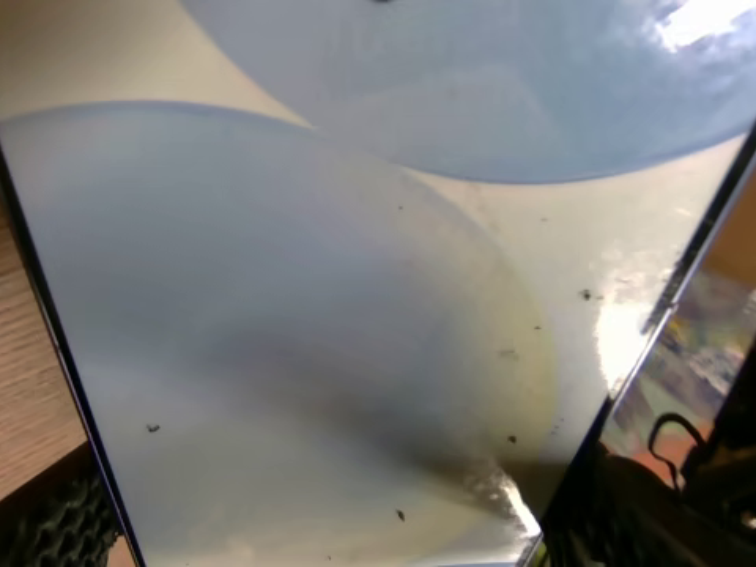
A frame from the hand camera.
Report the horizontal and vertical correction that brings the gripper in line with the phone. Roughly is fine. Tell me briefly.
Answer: Jog 1 cm to the right and 6 cm up.
